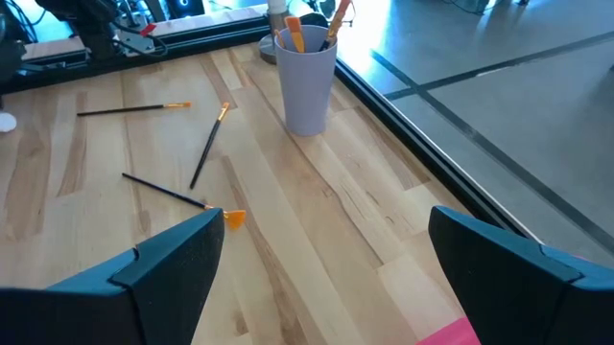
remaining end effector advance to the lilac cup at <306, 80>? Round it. 29 centimetres
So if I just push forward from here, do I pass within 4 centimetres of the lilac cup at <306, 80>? yes
